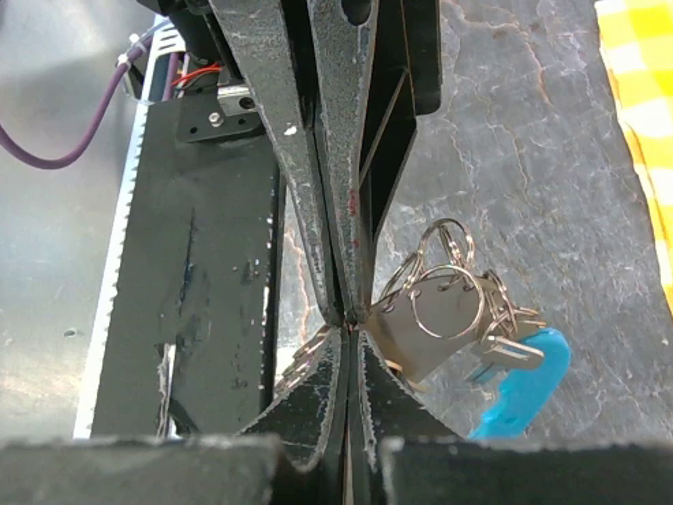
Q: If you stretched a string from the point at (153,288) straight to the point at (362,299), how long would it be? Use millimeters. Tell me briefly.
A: Going straight from the point at (153,288) to the point at (362,299) covers 261 mm.
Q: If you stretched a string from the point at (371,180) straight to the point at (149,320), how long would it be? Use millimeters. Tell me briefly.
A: Going straight from the point at (371,180) to the point at (149,320) covers 242 mm.
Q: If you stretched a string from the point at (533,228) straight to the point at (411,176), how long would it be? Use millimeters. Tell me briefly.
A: Going straight from the point at (533,228) to the point at (411,176) covers 86 mm.
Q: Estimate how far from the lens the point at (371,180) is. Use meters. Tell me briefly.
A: In camera coordinates, the point at (371,180) has a depth of 0.172 m.
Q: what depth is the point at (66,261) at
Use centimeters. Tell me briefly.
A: Measured from the camera, the point at (66,261) is 40.4 cm away.
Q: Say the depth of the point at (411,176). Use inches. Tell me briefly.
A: The distance between the lens and the point at (411,176) is 14.0 in.
